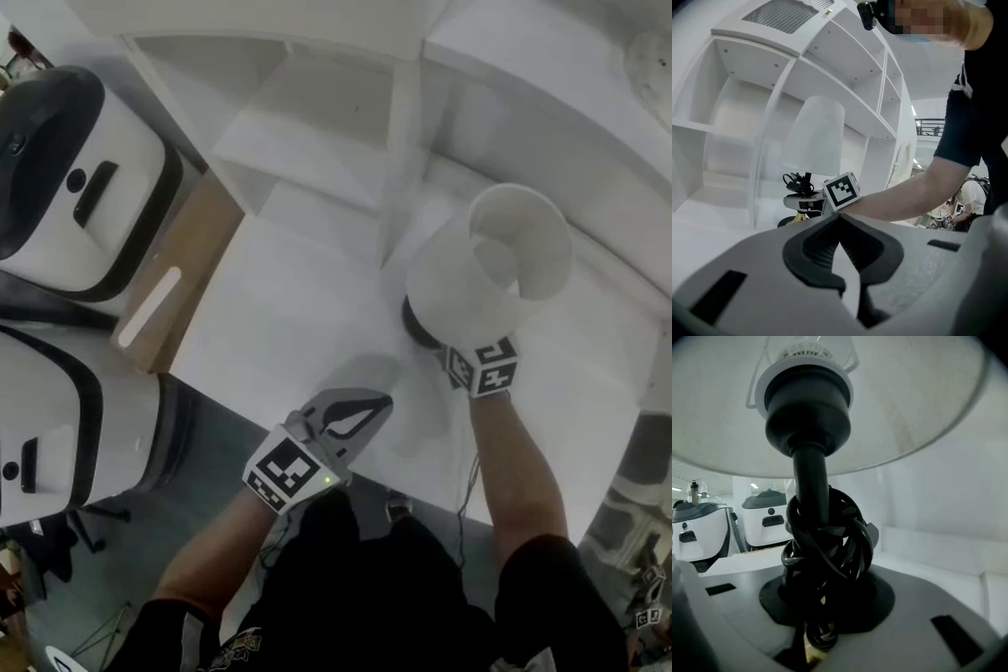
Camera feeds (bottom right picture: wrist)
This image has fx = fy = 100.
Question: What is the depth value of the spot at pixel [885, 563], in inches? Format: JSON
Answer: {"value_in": 9.2}

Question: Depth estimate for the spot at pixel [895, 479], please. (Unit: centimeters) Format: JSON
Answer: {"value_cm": 26.3}

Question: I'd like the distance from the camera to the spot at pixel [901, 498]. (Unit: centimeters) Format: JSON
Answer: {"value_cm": 25.5}

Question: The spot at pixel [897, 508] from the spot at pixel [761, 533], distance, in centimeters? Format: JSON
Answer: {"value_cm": 83.9}

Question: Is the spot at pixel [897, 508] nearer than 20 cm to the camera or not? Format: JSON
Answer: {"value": false}

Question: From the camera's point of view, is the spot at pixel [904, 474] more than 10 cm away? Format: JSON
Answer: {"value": true}

